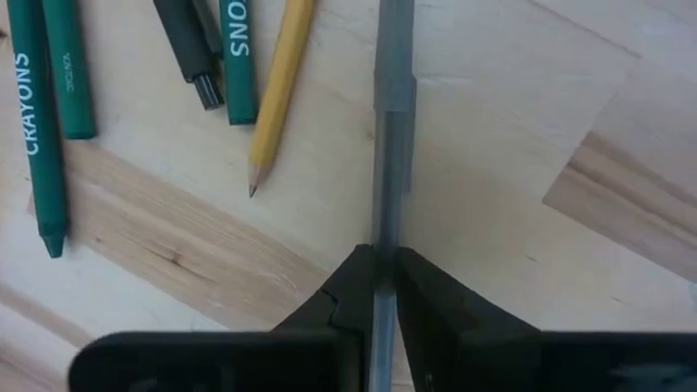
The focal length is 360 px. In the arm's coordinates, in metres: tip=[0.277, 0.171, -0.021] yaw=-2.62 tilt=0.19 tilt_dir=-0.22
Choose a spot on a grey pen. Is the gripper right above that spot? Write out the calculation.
Grey pen: at (392, 131)
Where the gripper would land: (384, 258)
Error right in the picture ≈ 0.001 m
Error up in the picture ≈ 0.038 m
Picture right, in the arm's axes = (cos(yaw), sin(yaw)) = (cos(-2.62), sin(-2.62)) = (-0.867, -0.498)
Picture up, in the arm's axes = (-sin(yaw), cos(yaw)) = (0.498, -0.867)
Move = error right × picture right + error up × picture up = 0.001 × (-0.867, -0.498) + 0.038 × (0.498, -0.867) = (0.018, -0.033) m
Goal = tip + move = (0.277, 0.171) + (0.018, -0.033) = (0.295, 0.138) m
Length of the move = √(0.018² + (-0.033)²) = 0.038 m
Lined up (within 0.02 m)? 0.038 ≥ 0.02, so no
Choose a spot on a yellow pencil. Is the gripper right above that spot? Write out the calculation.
Yellow pencil: at (278, 87)
Where the gripper would land: (384, 258)
Error right in the picture ≈ -0.030 m
Error up in the picture ≈ 0.050 m
Picture right, in the arm's axes = (cos(yaw), sin(yaw)) = (cos(-2.62), sin(-2.62)) = (-0.867, -0.498)
Picture up, in the arm's axes = (-sin(yaw), cos(yaw)) = (0.498, -0.867)
Move = error right × picture right + error up × picture up = -0.030 × (-0.867, -0.498) + 0.050 × (0.498, -0.867) = (0.051, -0.028) m
Goal = tip + move = (0.277, 0.171) + (0.051, -0.028) = (0.328, 0.143) m
Length of the move = √(0.051² + (-0.028)²) = 0.058 m
Lined up (within 0.02 m)? 0.058 ≥ 0.02, so no
